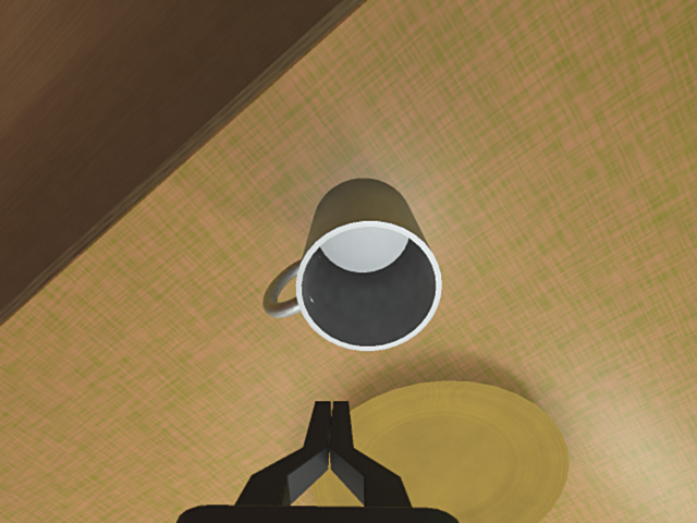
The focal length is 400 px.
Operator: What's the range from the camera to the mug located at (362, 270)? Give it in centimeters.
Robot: 33.2 centimeters
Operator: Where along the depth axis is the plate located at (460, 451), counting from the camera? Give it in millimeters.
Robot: 415 millimeters
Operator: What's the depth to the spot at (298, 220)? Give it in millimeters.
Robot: 319 millimeters
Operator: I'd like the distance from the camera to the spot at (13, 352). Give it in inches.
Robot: 14.6 inches
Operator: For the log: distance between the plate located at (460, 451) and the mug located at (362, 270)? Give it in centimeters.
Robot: 23.3 centimeters
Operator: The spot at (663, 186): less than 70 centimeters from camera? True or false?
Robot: true
